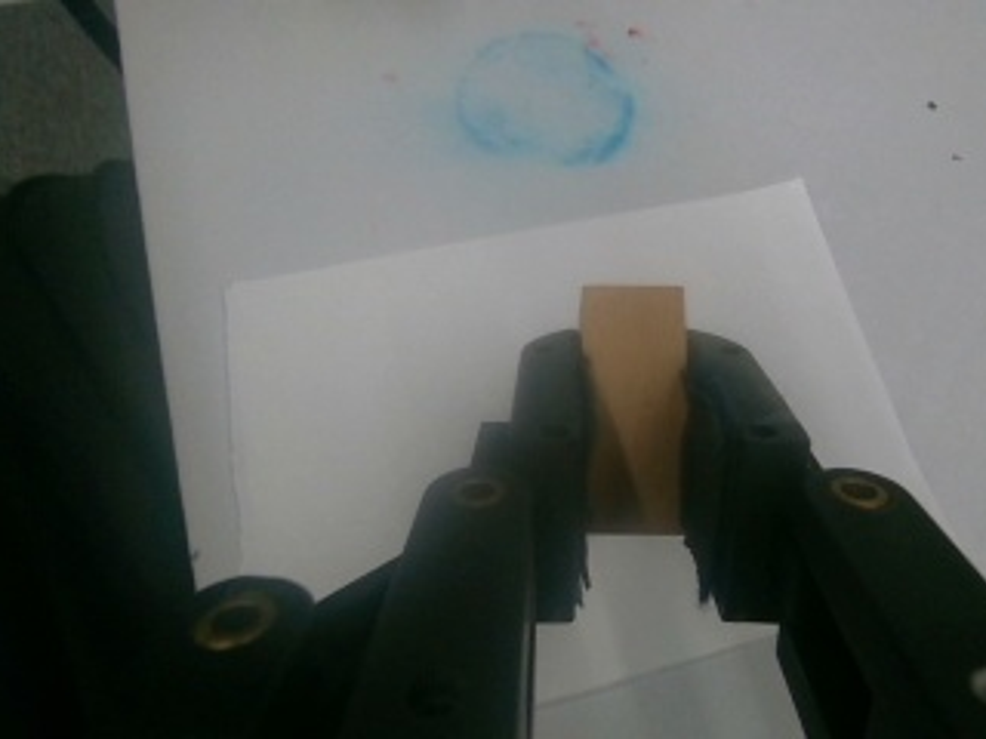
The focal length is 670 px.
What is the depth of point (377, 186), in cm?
17.0
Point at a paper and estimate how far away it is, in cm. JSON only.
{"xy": [374, 346], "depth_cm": 15.6}
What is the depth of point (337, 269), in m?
0.162
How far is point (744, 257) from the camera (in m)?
0.172
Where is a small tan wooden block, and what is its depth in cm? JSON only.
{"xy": [633, 315], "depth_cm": 10.5}
